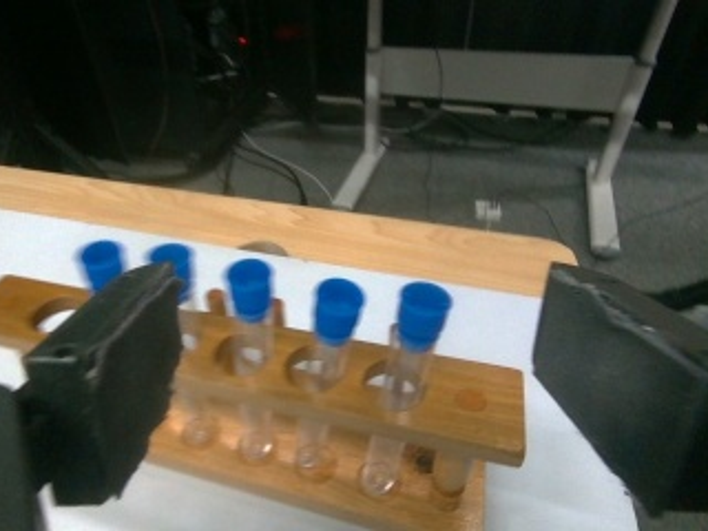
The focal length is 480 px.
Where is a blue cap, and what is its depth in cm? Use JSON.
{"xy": [248, 271], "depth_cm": 16.8}
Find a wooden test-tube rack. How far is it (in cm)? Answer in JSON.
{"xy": [463, 423], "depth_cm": 16.2}
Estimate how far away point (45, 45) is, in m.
1.411
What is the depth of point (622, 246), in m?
1.343
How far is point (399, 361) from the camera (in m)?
0.164
